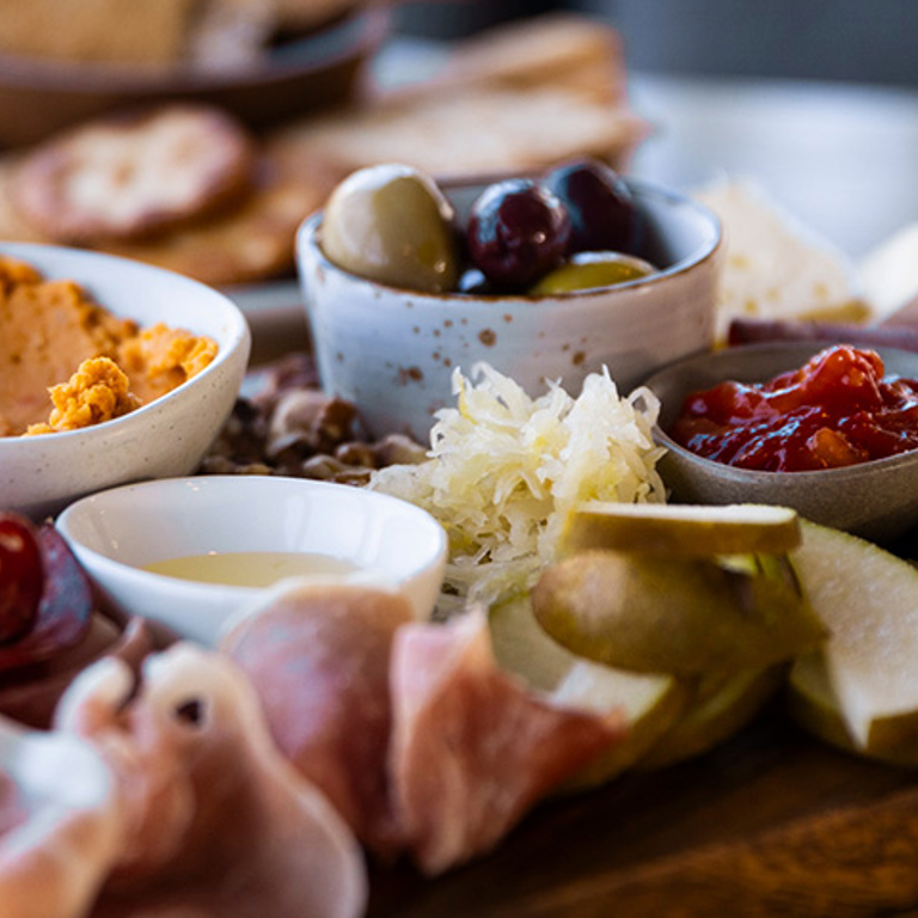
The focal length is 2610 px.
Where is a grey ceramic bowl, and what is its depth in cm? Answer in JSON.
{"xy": [509, 331], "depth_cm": 54.3}
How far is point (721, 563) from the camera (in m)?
0.461
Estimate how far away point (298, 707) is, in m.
0.422
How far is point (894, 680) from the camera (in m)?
0.450
